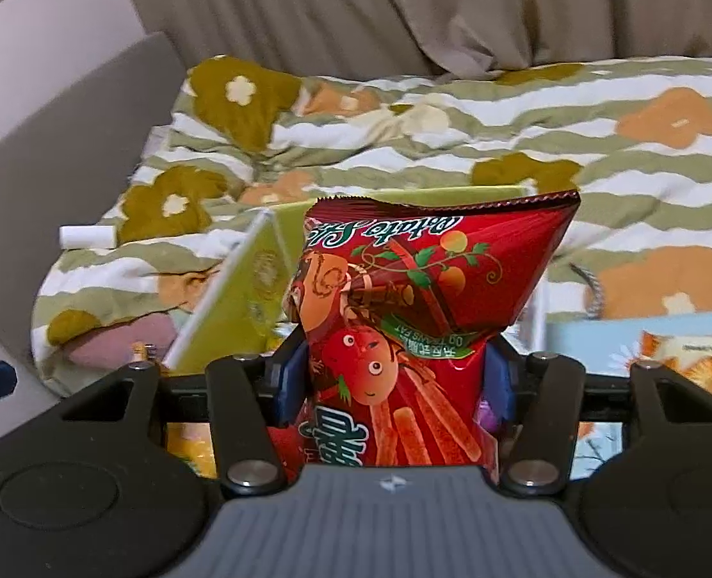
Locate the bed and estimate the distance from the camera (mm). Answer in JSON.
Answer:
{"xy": [673, 187], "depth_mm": 695}

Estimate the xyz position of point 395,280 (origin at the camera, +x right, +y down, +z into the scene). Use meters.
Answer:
(0.010, -0.002, 0.123)

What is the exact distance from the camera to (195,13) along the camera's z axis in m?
1.371

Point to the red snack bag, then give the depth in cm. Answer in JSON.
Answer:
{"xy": [417, 302], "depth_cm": 12.2}

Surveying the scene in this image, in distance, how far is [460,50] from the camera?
1181mm

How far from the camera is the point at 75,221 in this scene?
111.7 centimetres

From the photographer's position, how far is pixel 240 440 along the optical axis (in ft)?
0.237

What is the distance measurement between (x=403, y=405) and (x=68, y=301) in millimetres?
915

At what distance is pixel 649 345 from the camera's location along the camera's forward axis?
12.86 inches

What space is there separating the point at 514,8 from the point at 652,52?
0.466 meters

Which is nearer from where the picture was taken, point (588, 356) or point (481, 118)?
point (588, 356)

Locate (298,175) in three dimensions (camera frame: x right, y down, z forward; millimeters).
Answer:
(-141, -270, 1113)

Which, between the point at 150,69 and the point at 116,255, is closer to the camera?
the point at 116,255

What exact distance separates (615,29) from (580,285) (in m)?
0.990

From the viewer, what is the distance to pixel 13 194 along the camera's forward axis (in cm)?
95.8

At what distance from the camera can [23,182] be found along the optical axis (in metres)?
0.981

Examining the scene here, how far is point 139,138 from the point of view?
131.4 centimetres

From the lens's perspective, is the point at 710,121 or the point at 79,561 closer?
the point at 79,561

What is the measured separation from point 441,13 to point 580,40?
41.6 centimetres
